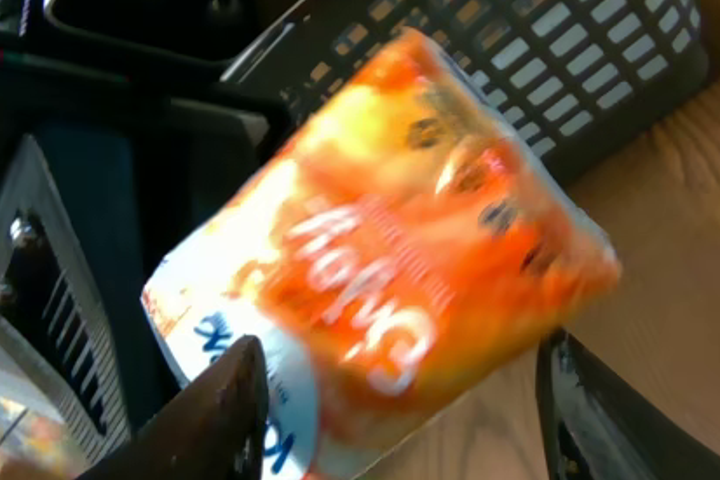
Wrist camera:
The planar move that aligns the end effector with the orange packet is 2 mm right and 20 mm up.
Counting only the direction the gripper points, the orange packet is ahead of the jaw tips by 7 mm.
